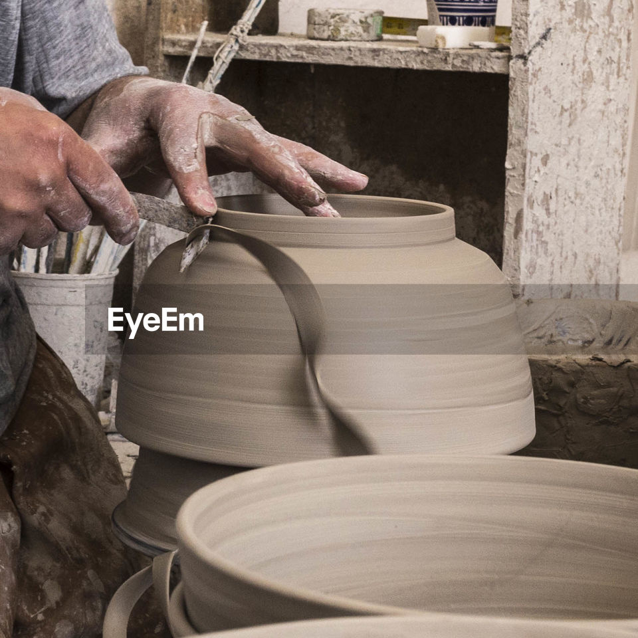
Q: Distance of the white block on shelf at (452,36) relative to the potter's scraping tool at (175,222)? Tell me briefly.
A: roughly 33 inches
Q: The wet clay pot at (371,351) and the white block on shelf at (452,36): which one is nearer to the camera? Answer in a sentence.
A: The wet clay pot sits closer.
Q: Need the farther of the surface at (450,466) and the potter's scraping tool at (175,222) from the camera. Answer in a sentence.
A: My answer is the potter's scraping tool at (175,222).
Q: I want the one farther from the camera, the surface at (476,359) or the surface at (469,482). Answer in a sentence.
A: The more distant is the surface at (476,359).
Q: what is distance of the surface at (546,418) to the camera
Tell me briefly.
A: 59 inches from the camera.
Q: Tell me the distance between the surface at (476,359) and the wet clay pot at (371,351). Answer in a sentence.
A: The distance is about 3 inches.
